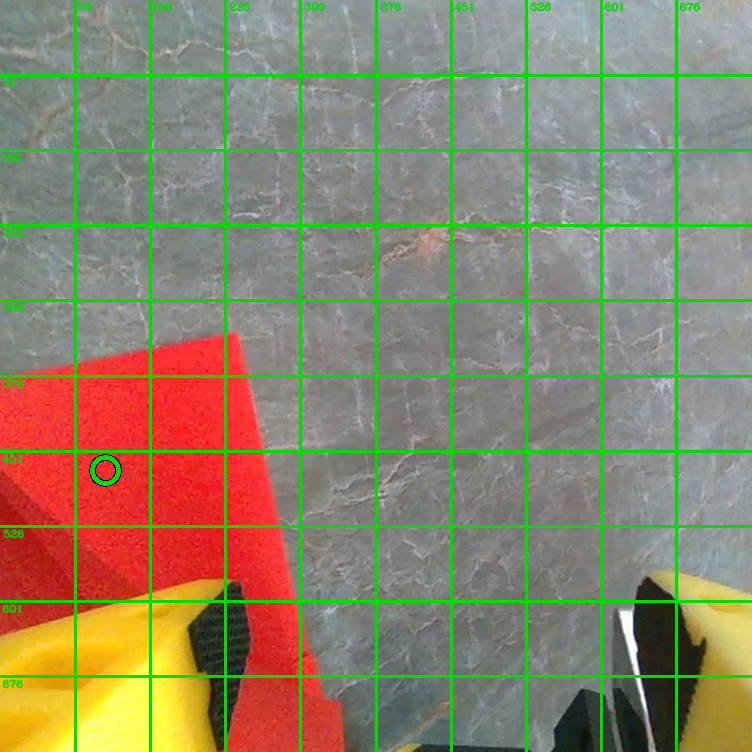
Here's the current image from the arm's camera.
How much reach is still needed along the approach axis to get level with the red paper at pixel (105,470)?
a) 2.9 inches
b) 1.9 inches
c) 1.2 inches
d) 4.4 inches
b
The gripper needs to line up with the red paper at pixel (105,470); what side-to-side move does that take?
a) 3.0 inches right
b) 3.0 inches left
b
